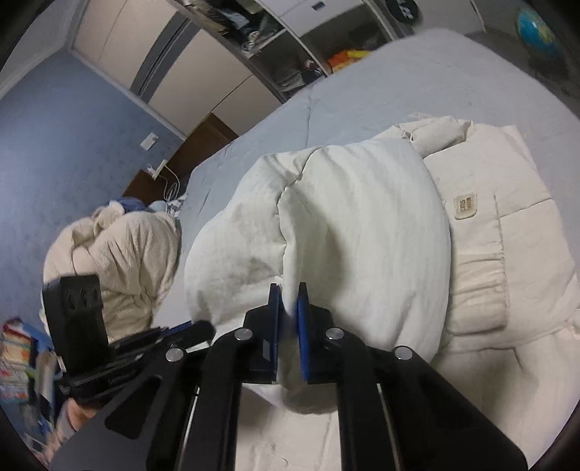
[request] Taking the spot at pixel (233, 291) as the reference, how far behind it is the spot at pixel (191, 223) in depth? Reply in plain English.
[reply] Behind the spot at pixel (233, 291), at a greater camera distance, sits the spot at pixel (191, 223), by 71.0 centimetres.
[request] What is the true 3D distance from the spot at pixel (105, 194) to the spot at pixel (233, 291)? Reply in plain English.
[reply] The vector from the spot at pixel (105, 194) to the spot at pixel (233, 291) has a length of 162.7 centimetres.
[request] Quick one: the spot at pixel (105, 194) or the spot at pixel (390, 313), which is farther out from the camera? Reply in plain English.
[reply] Between the spot at pixel (390, 313) and the spot at pixel (105, 194), the object deeper in the scene is the spot at pixel (105, 194).
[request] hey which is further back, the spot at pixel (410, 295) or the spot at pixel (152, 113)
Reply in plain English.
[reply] Seen from the camera, of the spot at pixel (410, 295) and the spot at pixel (152, 113) the further one is the spot at pixel (152, 113).
